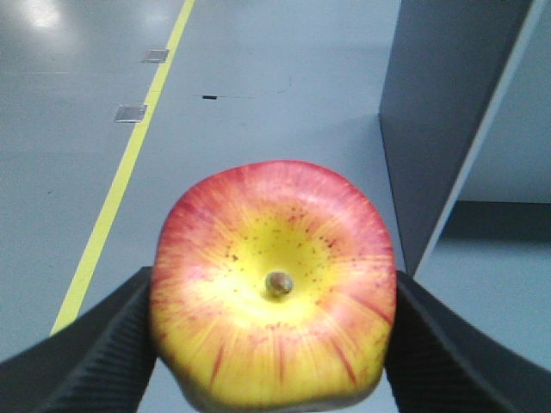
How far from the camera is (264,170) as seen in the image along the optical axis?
0.420 feet

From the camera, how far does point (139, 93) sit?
6.149 feet

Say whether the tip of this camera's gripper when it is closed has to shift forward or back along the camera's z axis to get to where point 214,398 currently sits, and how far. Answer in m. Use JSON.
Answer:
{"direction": "back", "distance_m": 0.025}

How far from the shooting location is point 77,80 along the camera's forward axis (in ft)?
6.40

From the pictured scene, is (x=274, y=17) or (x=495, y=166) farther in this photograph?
(x=274, y=17)

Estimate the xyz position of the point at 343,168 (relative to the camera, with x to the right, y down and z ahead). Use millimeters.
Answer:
(255, -93, 1548)

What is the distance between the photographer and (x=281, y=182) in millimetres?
125

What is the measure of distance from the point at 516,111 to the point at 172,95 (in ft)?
4.33

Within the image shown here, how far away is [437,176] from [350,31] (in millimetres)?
1398

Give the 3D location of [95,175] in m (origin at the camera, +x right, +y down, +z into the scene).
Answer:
(-0.650, -0.064, 1.554)

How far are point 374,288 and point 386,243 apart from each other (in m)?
0.01

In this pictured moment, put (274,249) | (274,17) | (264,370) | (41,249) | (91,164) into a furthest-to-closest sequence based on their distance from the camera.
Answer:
1. (274,17)
2. (91,164)
3. (41,249)
4. (274,249)
5. (264,370)

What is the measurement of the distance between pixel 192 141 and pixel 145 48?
0.76m

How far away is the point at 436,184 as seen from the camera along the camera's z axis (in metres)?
1.03

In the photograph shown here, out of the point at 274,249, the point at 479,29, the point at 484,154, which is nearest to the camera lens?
the point at 274,249

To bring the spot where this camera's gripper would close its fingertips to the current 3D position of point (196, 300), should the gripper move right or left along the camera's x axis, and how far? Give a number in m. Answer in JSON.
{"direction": "left", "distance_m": 0.017}

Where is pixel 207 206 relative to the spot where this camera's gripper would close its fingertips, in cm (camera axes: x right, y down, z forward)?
(-1.9, -2.6, 0.1)

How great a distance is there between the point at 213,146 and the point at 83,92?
0.71 meters

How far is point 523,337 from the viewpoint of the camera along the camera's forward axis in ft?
3.70

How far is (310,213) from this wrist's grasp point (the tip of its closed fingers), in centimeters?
2.6

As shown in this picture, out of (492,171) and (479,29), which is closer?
(479,29)

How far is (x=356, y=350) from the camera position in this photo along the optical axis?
7.8cm

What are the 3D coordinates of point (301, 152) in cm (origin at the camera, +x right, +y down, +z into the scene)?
(10.5, -15.5, 160.6)

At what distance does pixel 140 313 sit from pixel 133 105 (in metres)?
1.85

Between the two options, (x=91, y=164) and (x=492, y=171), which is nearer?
(x=492, y=171)

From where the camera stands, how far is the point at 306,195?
123 mm

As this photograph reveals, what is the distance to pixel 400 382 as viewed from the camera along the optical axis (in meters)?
0.11
